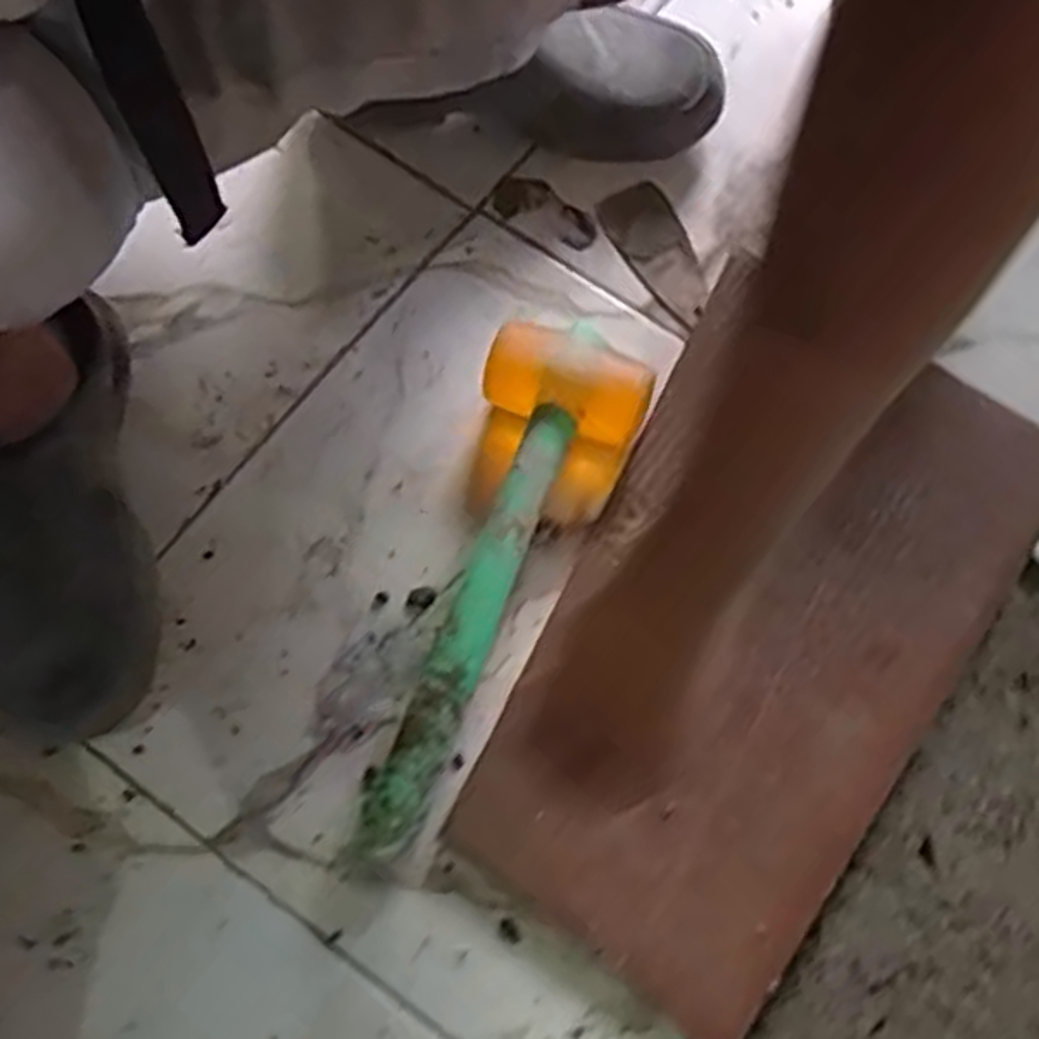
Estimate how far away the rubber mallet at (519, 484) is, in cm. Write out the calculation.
Edge pixels: (550, 325), (395, 860)
Physical size ≈ 30.4 cm
Size in the image = √((550 − 395)² + (860 − 325)²) = 557 px
Focal length ≈ 1020 px
Distance from the camera = focal length × physical size / size in the image = 1020 × 30.4 / 557 = 55.7 cm
